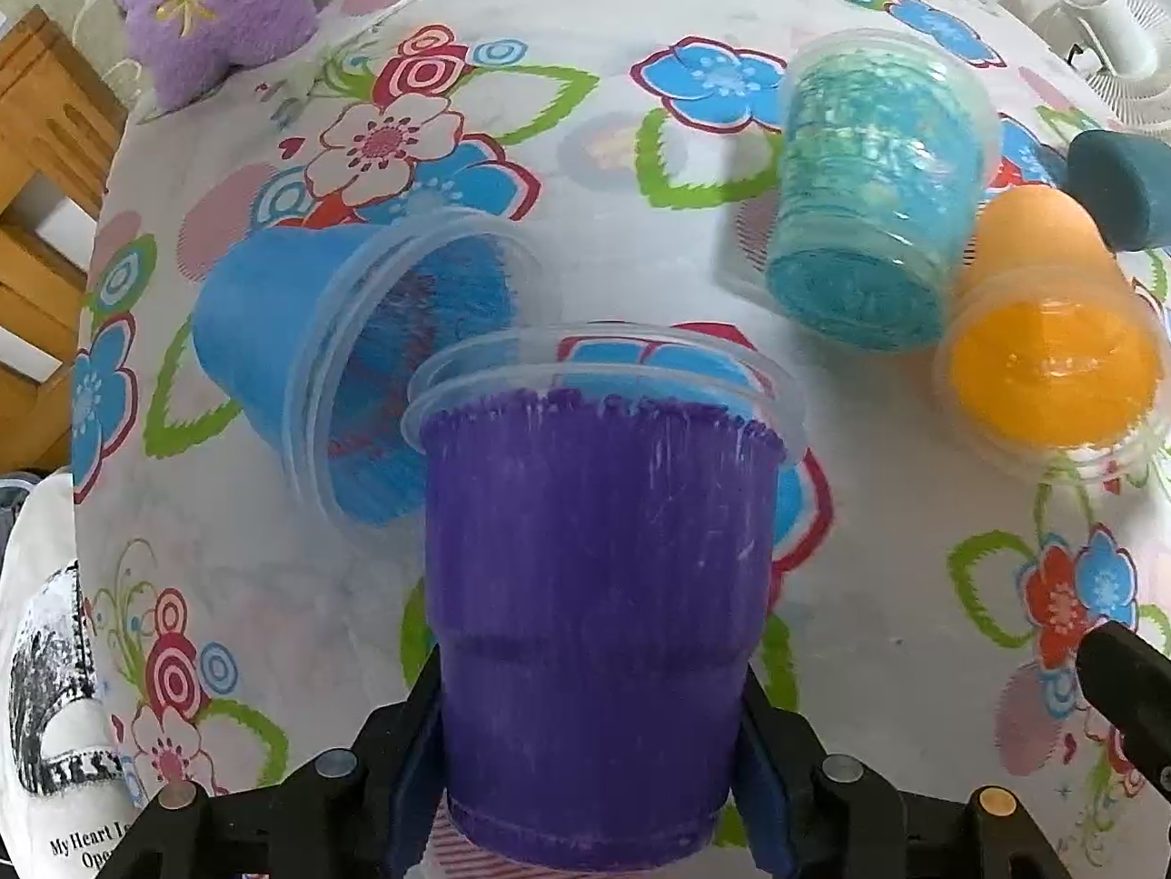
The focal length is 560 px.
Verify: width of the purple cup located at x=597, y=605 > 30 millimetres?
yes

Estimate how far from the lens the blue cup located at x=324, y=359 is. (in millimetres) A rough figure will do. Just the number.
83

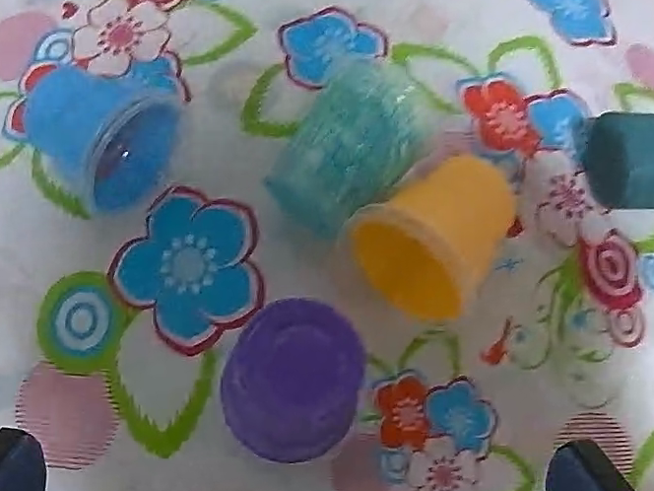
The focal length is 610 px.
Estimate how far from the lens the orange cup located at x=429, y=237 is. (in millimetres) A rough figure will do. Just the number.
267

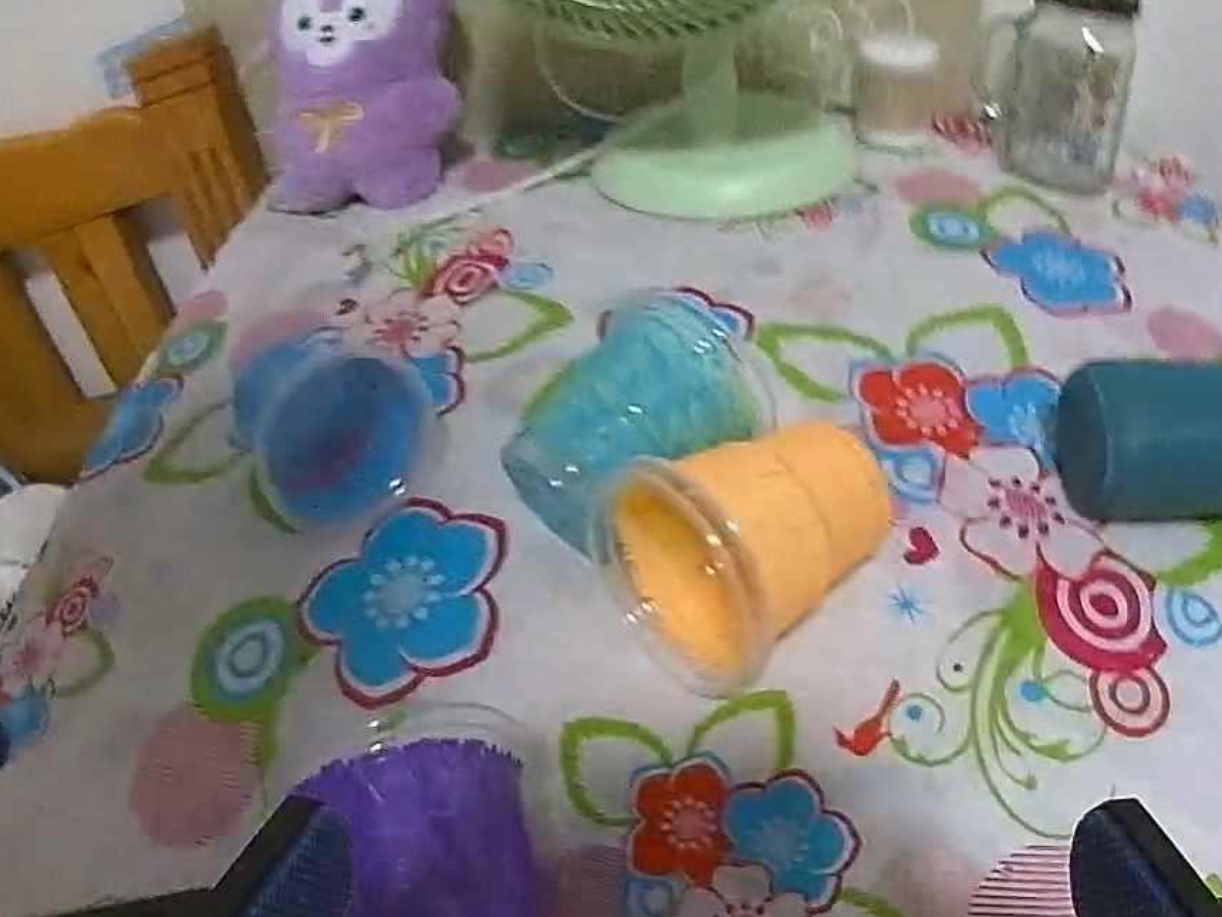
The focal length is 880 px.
Estimate how far from the lens the purple plush toy located at x=364, y=41 is. (in millimetres) A rough figure will do. Just the number.
452

